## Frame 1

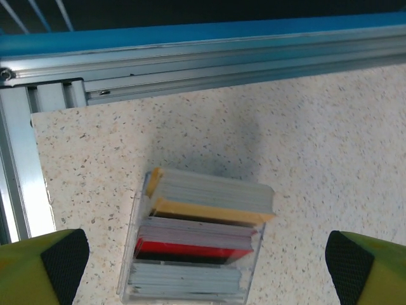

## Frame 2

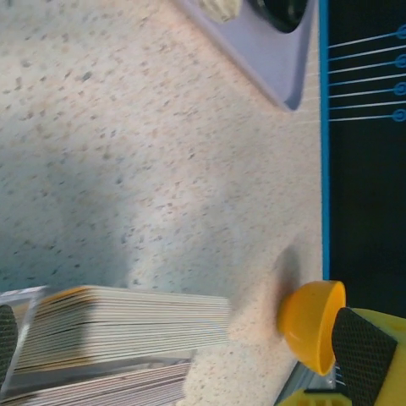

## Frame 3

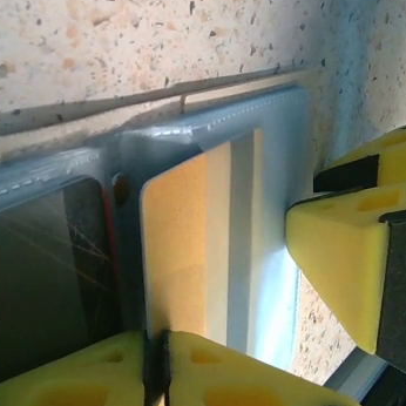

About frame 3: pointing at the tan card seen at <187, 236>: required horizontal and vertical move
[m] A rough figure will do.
0.01 m right, 0.02 m up
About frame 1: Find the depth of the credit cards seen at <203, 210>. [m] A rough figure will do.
0.17 m
